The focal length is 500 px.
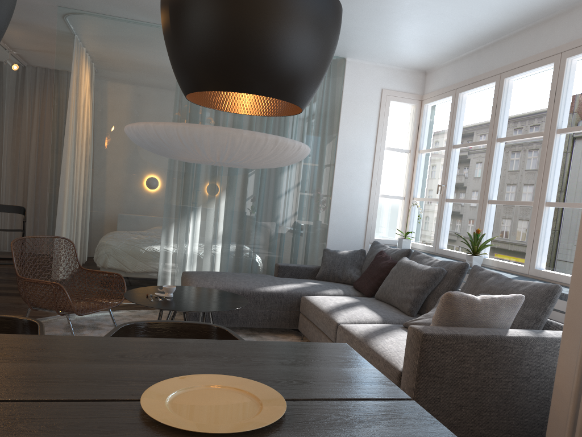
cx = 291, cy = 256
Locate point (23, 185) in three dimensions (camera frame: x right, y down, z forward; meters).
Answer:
(-3.98, -1.05, 7.48)

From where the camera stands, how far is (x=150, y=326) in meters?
2.01

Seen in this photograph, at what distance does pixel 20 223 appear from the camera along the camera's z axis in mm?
7550

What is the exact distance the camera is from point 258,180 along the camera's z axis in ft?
17.5

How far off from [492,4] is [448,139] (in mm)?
1523

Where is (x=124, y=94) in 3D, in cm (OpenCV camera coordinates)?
(-162, -158, 491)

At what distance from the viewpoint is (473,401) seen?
2484 millimetres

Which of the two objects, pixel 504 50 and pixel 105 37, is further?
pixel 105 37

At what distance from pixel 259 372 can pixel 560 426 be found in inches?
61.2

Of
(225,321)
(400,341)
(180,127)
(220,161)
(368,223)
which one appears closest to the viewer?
(400,341)

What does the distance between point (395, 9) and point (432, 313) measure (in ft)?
7.96

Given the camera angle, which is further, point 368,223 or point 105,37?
point 368,223

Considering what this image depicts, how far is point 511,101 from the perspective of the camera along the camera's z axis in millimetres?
26617

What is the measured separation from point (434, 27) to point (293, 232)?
7.88ft

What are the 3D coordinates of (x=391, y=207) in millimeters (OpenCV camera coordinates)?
(6589, -3173, 33012)

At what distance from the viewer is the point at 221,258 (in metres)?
5.35

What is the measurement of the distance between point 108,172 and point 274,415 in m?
4.33

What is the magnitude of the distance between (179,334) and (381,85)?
437 centimetres

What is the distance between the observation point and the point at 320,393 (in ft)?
4.59

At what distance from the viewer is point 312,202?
18.1 feet

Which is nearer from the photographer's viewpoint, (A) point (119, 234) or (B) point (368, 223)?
(A) point (119, 234)

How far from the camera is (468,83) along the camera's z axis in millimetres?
4790

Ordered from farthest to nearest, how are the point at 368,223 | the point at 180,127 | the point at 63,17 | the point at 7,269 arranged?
the point at 7,269
the point at 368,223
the point at 63,17
the point at 180,127
